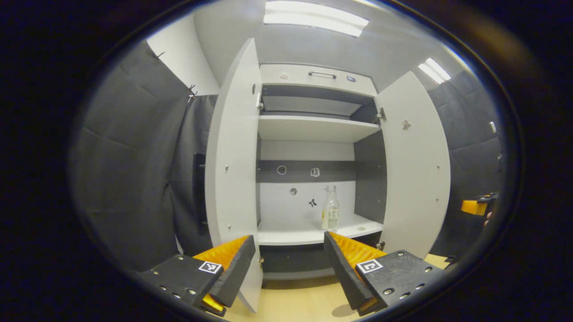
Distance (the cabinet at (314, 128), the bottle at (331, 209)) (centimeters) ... 35
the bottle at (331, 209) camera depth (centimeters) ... 46
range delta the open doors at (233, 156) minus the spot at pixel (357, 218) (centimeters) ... -38
